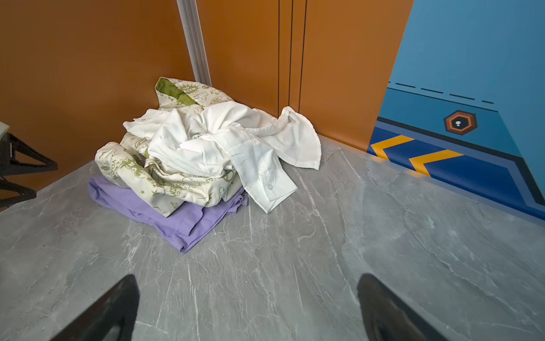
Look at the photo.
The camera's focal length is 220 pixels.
Tell me how far into the scene the spot at pixel (411,182) sits, measured from the camera.
A. 5.1 inches B. 2.6 inches C. 10.1 inches D. 19.7 inches
D. 19.7 inches
How far back from the lens is the spot at pixel (214,330)?
A. 89.5 inches B. 12.2 inches C. 23.7 inches D. 46.1 inches
B. 12.2 inches
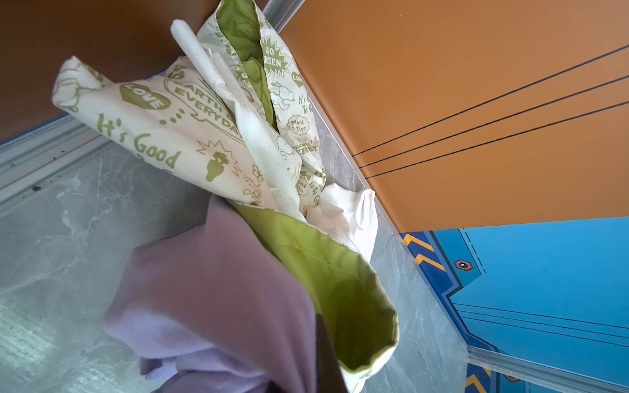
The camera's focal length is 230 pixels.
Tell me how far into the scene the spot at pixel (93,86) sits, measured from the camera.
A. 4.6 inches B. 0.7 inches C. 2.5 inches D. 1.4 inches
A. 4.6 inches
How far back from the lens is the spot at pixel (553,258)?
A. 14.6 inches B. 29.9 inches C. 20.9 inches
C. 20.9 inches
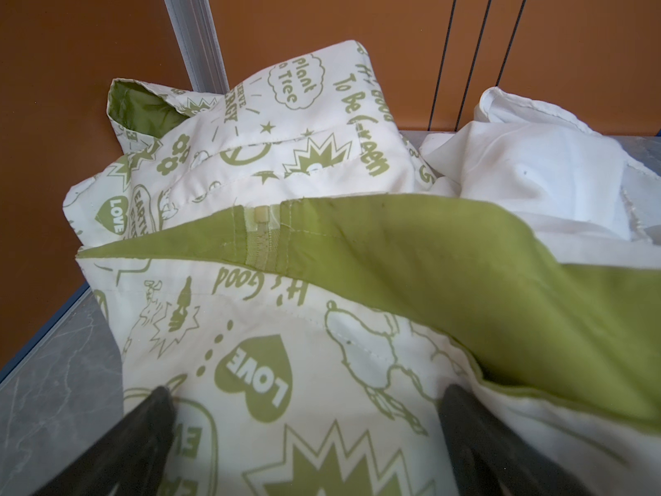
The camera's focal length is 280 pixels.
Tell me how far into the scene the spot at pixel (447,69) sits, measured from the camera.
A. 14.9 inches B. 7.4 inches
A. 14.9 inches
How far back from the lens is the spot at pixel (348,84)?
A. 11.3 inches B. 6.8 inches
B. 6.8 inches
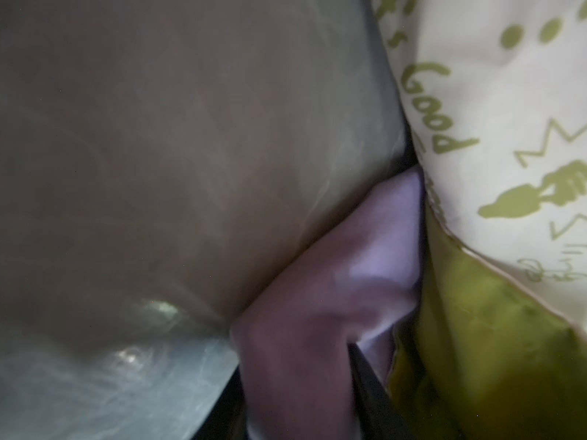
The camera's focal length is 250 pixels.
Tell me how far into the scene the spot at pixel (479,199) sits, measured from the camera.
A. 1.7 inches B. 2.7 inches
B. 2.7 inches
How far back from the lens is the spot at pixel (212,325)?
A. 1.2 inches B. 5.9 inches C. 2.0 inches D. 3.4 inches
D. 3.4 inches
